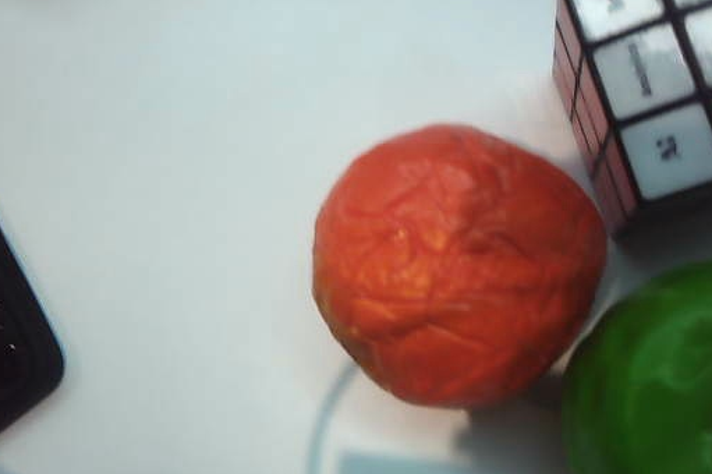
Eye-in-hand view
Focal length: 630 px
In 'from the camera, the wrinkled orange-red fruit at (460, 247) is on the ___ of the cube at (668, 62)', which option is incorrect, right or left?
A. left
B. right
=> B.
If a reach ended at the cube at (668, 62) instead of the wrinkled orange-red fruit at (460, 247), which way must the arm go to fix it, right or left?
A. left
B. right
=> A.
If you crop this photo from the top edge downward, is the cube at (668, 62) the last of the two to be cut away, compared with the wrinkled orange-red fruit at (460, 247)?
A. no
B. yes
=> A.
